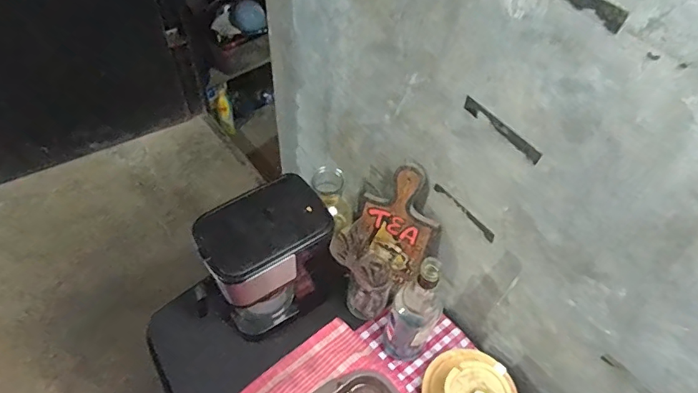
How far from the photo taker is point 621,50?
44.1cm

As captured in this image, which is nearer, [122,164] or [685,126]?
[685,126]

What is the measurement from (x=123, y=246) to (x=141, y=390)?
23.65 inches

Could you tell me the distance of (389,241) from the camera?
2.872 feet

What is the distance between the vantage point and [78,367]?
4.860ft

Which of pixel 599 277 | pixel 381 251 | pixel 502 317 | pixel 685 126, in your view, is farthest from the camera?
pixel 381 251

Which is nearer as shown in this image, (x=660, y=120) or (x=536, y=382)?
(x=660, y=120)

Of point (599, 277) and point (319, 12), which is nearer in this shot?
point (599, 277)

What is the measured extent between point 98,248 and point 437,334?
1.452 m

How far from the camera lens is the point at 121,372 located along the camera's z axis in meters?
1.472

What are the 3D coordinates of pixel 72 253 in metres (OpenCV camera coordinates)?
(-1.047, 0.215, 1.763)

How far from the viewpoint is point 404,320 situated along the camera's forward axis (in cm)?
87.6

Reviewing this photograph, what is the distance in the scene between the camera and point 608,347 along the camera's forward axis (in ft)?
2.091

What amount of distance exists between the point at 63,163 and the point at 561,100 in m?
2.001

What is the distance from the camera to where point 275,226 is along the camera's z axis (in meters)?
0.719

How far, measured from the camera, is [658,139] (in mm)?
453

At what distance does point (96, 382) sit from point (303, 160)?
0.984 m

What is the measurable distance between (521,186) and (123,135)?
193.2 centimetres

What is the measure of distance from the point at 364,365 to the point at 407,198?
1.004ft

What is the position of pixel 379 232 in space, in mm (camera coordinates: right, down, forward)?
(56, 65, 875)

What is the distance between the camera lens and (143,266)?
1775 mm

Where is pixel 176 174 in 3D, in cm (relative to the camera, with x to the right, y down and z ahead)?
(-73.6, -9.5, 201.4)

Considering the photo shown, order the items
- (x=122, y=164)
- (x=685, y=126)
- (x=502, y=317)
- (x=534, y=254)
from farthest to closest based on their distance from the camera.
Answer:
(x=122, y=164) → (x=502, y=317) → (x=534, y=254) → (x=685, y=126)
